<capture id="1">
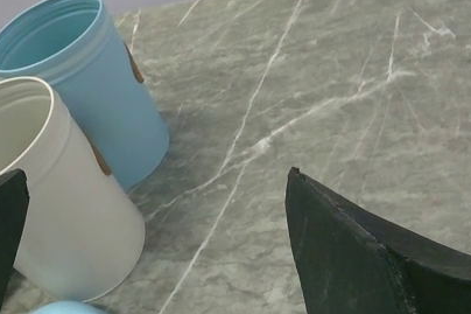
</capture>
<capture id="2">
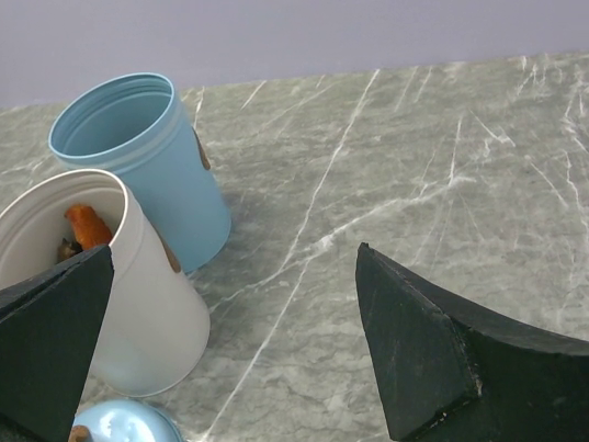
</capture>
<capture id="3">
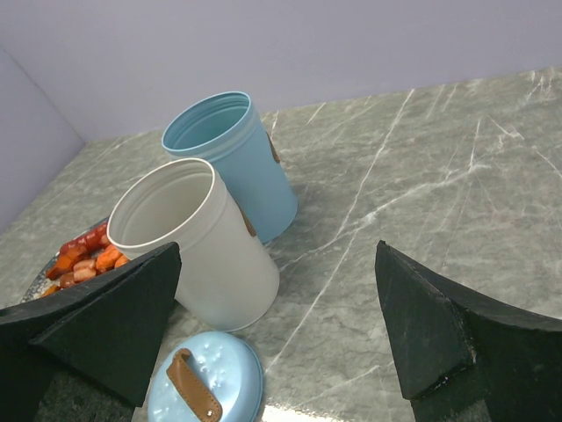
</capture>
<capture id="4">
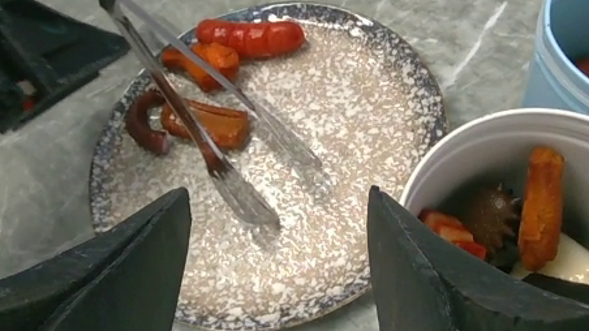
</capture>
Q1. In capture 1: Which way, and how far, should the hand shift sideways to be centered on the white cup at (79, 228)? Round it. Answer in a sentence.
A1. For the fingers to line up with the white cup at (79, 228), the hand should shift 0.06 m left.

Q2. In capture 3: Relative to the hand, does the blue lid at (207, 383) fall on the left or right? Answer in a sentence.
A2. Relative to the end effector, the blue lid at (207, 383) falls on the left.

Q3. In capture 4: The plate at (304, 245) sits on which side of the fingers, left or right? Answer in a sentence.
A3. Horizontally, the plate at (304, 245) is offset from the gripper to the right.

